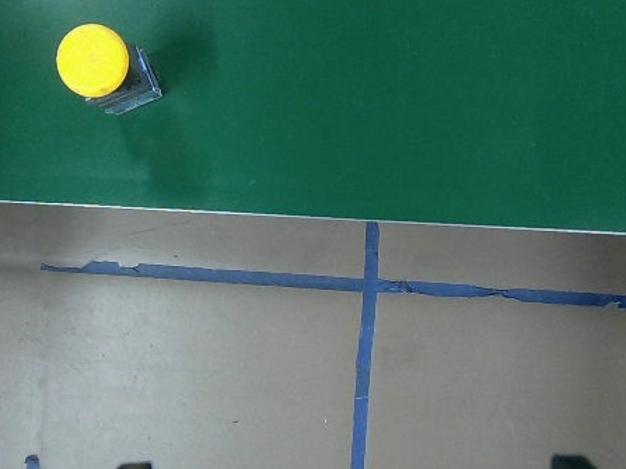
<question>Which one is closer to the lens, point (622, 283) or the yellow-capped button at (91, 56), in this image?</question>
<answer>The yellow-capped button at (91, 56)</answer>
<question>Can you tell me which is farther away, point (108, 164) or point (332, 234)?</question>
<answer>Point (332, 234)</answer>
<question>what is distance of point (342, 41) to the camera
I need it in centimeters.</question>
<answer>40.6 cm</answer>
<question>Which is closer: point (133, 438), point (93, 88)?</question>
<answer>Point (93, 88)</answer>
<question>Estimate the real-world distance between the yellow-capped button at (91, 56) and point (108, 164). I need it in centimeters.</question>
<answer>8.2 cm</answer>
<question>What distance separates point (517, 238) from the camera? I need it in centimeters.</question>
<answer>47.5 cm</answer>
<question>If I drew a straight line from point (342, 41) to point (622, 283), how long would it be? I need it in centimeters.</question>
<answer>26.8 cm</answer>
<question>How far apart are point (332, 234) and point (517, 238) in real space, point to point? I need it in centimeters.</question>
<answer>13.5 cm</answer>
